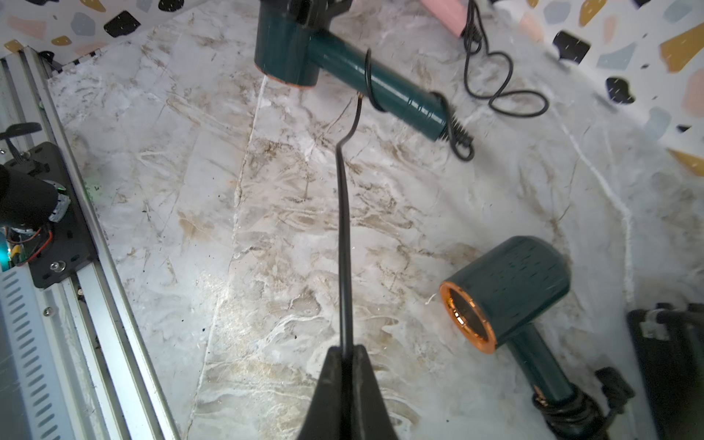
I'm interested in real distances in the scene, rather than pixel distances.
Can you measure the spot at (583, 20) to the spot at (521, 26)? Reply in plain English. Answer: The real-world distance between the spot at (583, 20) and the spot at (521, 26) is approximately 3.5 inches.
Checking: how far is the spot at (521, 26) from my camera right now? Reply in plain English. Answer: Seen from the camera, the spot at (521, 26) lies at a depth of 17.5 inches.
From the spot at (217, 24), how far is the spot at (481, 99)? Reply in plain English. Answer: Measured in 3D, the distance from the spot at (217, 24) to the spot at (481, 99) is 18.4 inches.
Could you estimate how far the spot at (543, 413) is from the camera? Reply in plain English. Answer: In camera coordinates, the spot at (543, 413) has a depth of 9.6 inches.
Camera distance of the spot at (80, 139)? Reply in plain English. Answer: Seen from the camera, the spot at (80, 139) lies at a depth of 14.7 inches.
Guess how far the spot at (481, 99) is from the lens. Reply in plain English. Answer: Relative to the camera, the spot at (481, 99) sits at a depth of 15.1 inches.
